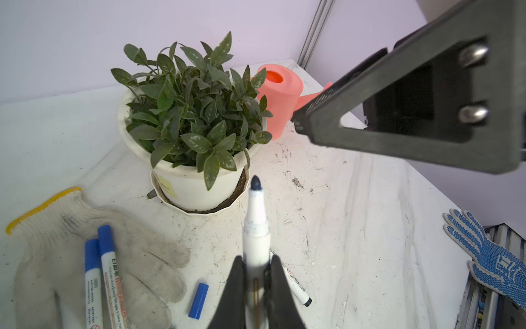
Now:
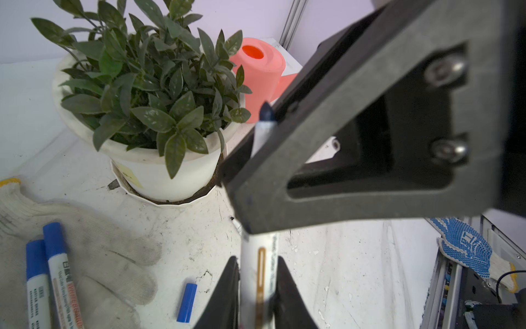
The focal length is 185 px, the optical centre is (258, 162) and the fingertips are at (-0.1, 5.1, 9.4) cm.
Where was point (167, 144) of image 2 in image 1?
[206, 163]
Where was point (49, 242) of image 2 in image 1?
[102, 242]
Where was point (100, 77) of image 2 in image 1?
[160, 113]
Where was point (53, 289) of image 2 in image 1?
[104, 281]
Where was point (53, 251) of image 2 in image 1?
[105, 249]
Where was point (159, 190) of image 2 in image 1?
[190, 201]
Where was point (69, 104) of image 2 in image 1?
[135, 133]
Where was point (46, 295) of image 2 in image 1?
[99, 286]
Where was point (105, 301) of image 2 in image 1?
[144, 296]
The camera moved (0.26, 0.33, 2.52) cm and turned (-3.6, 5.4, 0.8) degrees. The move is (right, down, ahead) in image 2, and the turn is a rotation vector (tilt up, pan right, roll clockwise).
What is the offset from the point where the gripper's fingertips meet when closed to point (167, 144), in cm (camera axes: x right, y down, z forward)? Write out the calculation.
Match in image 1: (206, 163)
Lens distortion: small
With the camera's turn undone = (206, 163) rotated by (3.6, -5.4, -0.8) degrees = (186, 152)
Disparity in x = 186 − 167 = 19 px
Pixels from centre = 186 − 258 = -72 px
Depth = (focal length × move right − pixels from centre × move ahead) ÷ disparity = (185 × 0.26 − (-72) × 2.52) ÷ 19 = (48.1 − (-181.44)) ÷ 19 = 229.54 ÷ 19 = 12.1 cm
Right of the camera = (x − centre x) × depth ÷ focal length = (167 − 258) × 12.1 ÷ 185 = -6.0 cm
Down from the camera = (y − centre y) × depth ÷ focal length = (144 − 162) × 12.1 ÷ 185 = -1.2 cm
Offset = (right, down, depth) − fingertips = (-6.0, -1.2, 12.1) − (-0.1, 5.1, 9.4) = (-5.9, -6.3, 2.7) cm
Between the fingers? no
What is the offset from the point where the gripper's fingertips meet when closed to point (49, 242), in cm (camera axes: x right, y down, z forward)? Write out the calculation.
Match in image 1: (102, 242)
Lens distortion: small
With the camera's turn undone = (102, 242) rotated by (3.6, -5.4, -0.8) degrees = (76, 237)
Disparity in x = 76 − 49 = 27 px
Pixels from centre = 76 − 258 = -182 px
Depth = (focal length × move right − pixels from centre × move ahead) ÷ disparity = (185 × 0.26 − (-182) × 2.52) ÷ 27 = (48.1 − (-458.64)) ÷ 27 = 506.74 ÷ 27 = 18.8 cm
Right of the camera ≈ -21.2 cm
Down from the camera ≈ 7.7 cm
Offset = (right, down, depth) − fingertips = (-21.2, 7.7, 18.8) − (-0.1, 5.1, 9.4) = (-21.1, 2.6, 9.4) cm
Between the fingers? no
